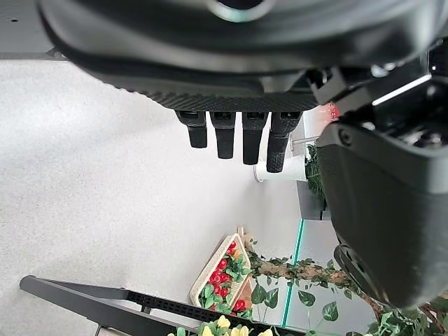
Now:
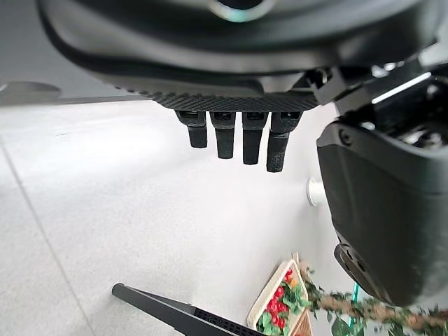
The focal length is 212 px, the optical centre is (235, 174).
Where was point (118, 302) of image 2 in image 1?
[29, 296]
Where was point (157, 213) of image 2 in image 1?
[75, 195]
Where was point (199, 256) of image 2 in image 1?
[132, 239]
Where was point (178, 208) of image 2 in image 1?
[104, 189]
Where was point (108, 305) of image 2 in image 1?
[16, 300]
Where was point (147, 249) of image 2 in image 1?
[63, 236]
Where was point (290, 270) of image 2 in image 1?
[233, 243]
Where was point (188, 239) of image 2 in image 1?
[118, 222]
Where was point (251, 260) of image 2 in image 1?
[194, 237]
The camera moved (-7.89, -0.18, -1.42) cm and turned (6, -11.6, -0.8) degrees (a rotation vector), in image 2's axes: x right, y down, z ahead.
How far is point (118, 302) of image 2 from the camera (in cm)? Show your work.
Match in image 1: (29, 296)
Lens distortion: too large to triangulate
Depth by eye ≈ 59.4 cm
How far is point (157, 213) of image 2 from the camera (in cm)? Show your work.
Match in image 1: (75, 195)
Lens distortion: small
Corrected for the turn = (75, 195) rotated by (-6, 11.6, 0.8) degrees = (132, 212)
Disparity in x = 132 - 157 = -25 px
Pixels from centre = 132 - 235 = -103 px
Depth = (focal length × move right - pixels from centre × move ahead) / disparity = (212 × (-7.89) - (-103) × (-1.42)) / (-25) = (-1672.68 - 146.26) / (-25) = -1818.94 / (-25) = 72.8 cm
